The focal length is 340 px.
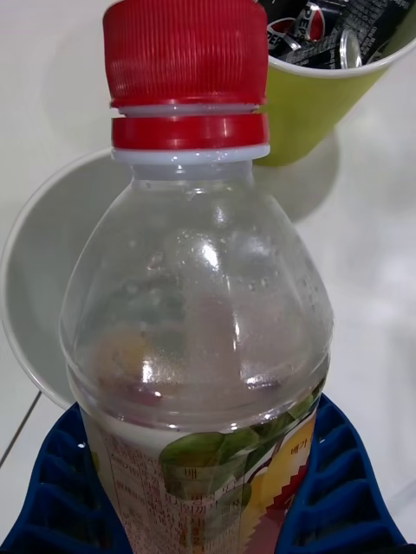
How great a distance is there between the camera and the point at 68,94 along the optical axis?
1.600 feet

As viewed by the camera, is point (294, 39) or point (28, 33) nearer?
point (294, 39)

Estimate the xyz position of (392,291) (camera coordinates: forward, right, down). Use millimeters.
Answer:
(469, 257, 17)

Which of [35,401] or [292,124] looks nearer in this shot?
[292,124]

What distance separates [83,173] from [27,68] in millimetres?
367

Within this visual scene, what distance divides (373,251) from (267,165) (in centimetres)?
19.2

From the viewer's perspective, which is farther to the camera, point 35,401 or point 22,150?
point 22,150

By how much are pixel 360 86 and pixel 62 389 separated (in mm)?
338

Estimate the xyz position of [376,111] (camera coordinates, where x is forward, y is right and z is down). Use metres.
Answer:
(0.491, 0.247, -0.244)

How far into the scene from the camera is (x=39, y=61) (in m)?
0.492

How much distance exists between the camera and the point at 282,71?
0.258m

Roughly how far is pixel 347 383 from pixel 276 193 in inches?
10.96

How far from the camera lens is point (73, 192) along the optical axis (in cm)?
26.7

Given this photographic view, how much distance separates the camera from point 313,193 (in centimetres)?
48.0

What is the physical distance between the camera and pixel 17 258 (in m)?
0.244

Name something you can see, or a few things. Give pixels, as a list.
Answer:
- bottle (195, 346)

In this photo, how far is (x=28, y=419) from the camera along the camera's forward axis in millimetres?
430

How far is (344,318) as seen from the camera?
0.465 m
